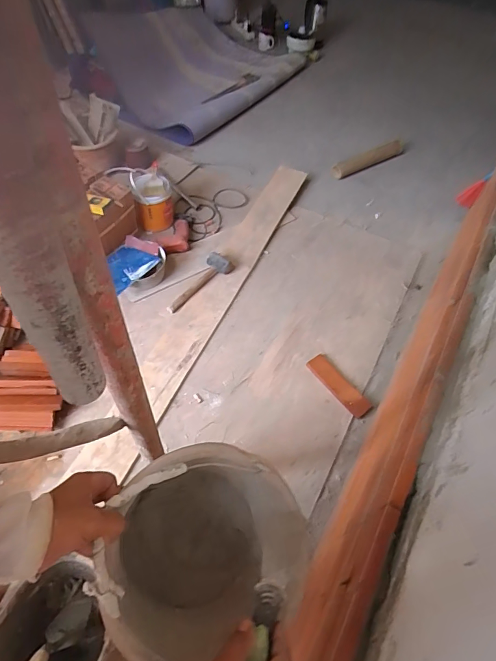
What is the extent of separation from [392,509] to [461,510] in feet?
0.48

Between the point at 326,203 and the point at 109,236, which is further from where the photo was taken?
the point at 326,203

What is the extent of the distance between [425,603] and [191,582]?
0.31 metres

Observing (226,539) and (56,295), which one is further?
(226,539)

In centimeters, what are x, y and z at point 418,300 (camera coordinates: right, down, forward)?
(64.1, -11.4, 148.3)

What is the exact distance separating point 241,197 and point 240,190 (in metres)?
0.11

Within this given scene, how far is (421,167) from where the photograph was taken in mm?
1900

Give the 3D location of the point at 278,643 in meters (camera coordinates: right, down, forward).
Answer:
(0.029, 0.296, 0.372)

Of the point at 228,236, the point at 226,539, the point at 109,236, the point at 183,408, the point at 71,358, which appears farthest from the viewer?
the point at 228,236

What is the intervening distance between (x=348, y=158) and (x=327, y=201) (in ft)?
1.08

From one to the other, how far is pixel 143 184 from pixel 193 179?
0.38m

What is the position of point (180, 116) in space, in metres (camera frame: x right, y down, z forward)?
(-0.383, -1.220, 2.249)

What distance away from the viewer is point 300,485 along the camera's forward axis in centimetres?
107.1

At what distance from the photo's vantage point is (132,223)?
152.5 centimetres

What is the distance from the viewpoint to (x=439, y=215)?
167.5 centimetres

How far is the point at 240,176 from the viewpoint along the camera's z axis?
6.029 feet

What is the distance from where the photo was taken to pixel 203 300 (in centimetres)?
142.2

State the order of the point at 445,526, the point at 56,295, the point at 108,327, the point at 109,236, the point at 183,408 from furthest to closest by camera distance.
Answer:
the point at 109,236, the point at 183,408, the point at 445,526, the point at 108,327, the point at 56,295

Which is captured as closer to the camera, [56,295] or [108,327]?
[56,295]

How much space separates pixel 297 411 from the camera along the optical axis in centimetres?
120.7

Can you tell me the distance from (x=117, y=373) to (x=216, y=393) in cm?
81.3

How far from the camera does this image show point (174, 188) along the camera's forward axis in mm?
1828

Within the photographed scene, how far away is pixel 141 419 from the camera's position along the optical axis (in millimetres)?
563
